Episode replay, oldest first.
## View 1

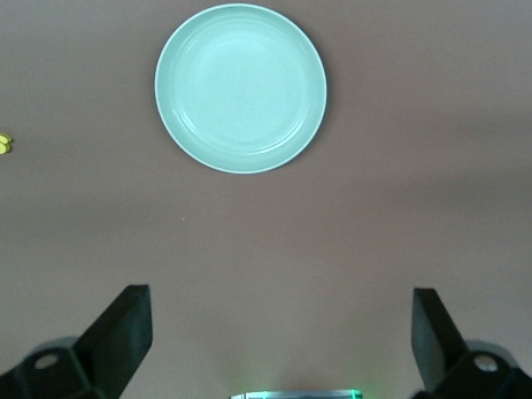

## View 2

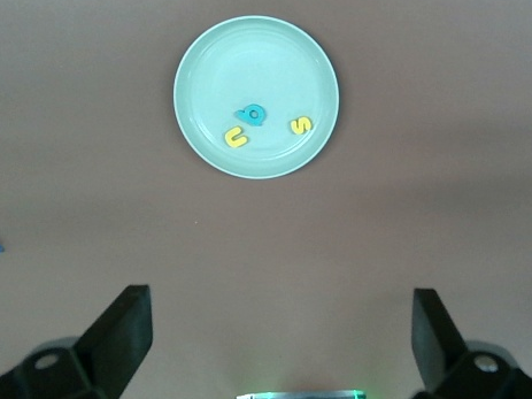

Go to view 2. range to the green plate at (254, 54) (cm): 54.2
